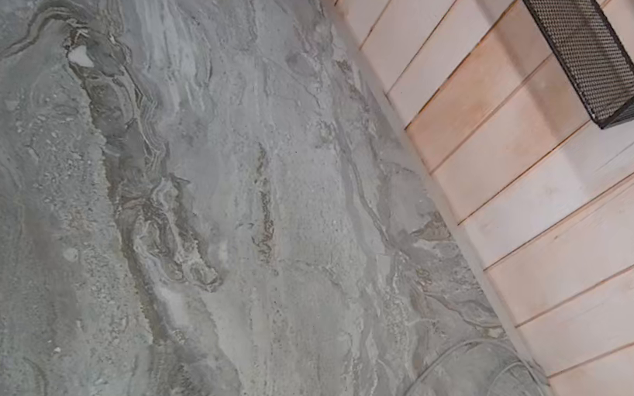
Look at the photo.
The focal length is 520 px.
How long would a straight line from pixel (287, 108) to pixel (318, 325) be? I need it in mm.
approximately 232 millimetres

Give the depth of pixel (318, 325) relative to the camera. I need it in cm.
approximately 47.7 centimetres

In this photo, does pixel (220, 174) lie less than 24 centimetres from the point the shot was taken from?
nope

